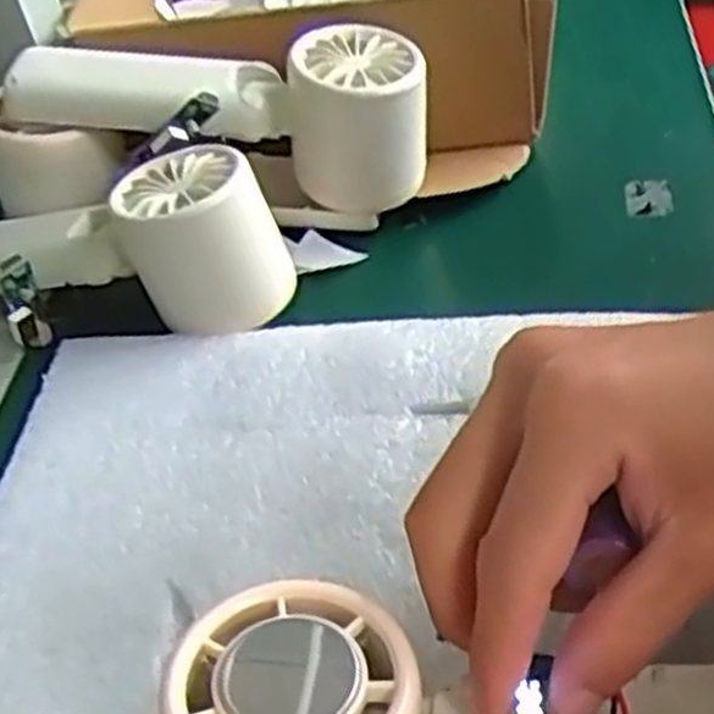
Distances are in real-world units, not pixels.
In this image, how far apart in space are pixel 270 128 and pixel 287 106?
0.011m

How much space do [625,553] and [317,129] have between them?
0.254 metres

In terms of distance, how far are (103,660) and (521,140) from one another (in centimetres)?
31.1

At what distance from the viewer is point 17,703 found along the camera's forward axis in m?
0.274

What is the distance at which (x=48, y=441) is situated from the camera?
0.358m

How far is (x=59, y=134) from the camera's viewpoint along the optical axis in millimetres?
435

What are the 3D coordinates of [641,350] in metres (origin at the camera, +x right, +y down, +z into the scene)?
(0.063, -0.001, 0.214)

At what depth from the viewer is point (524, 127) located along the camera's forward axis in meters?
0.476

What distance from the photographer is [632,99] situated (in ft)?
1.758

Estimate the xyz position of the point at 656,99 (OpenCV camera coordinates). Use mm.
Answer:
(158, -132, 526)

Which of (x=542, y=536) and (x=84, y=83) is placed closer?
(x=542, y=536)

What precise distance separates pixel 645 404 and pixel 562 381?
1.9 cm

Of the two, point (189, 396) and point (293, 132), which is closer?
point (189, 396)

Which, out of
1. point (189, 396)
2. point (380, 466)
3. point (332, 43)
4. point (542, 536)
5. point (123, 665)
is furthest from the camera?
point (332, 43)

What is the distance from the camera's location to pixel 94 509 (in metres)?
0.330

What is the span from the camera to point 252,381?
367 millimetres

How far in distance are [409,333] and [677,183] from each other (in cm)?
16.6

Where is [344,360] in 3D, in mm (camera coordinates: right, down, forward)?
(-3, 3, 367)

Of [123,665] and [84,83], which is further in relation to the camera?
[84,83]

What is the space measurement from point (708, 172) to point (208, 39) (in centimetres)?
22.4

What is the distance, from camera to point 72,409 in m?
0.372

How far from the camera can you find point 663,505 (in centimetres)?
20.8

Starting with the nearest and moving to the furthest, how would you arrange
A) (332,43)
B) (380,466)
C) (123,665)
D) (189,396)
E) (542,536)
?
1. (542,536)
2. (123,665)
3. (380,466)
4. (189,396)
5. (332,43)
